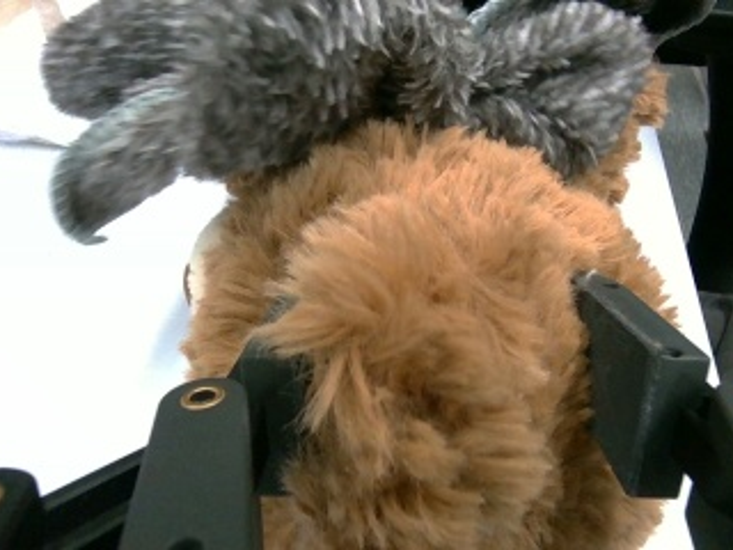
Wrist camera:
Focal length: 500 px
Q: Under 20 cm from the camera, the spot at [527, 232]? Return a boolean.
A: True
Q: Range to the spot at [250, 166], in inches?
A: 4.0 in.
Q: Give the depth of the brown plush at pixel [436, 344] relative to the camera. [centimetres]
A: 7.5 cm.
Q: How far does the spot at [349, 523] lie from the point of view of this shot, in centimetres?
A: 7.3 cm.
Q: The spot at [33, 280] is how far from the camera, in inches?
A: 9.9 in.
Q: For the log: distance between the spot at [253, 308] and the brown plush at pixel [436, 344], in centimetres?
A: 4.1 cm.
